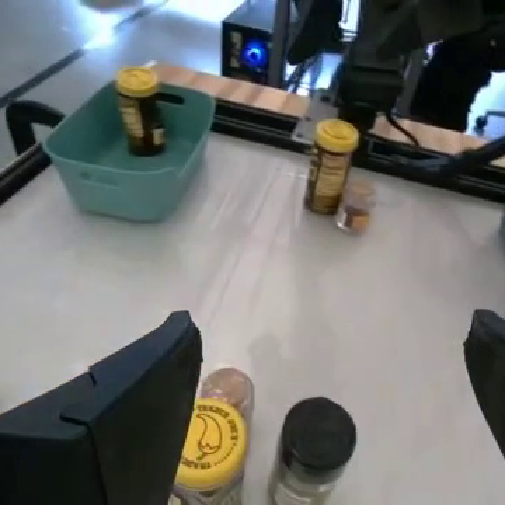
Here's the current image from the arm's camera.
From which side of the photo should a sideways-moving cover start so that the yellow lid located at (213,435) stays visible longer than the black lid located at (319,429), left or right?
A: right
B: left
A
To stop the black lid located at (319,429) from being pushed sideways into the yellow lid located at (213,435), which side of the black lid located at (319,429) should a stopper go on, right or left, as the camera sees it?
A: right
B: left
B
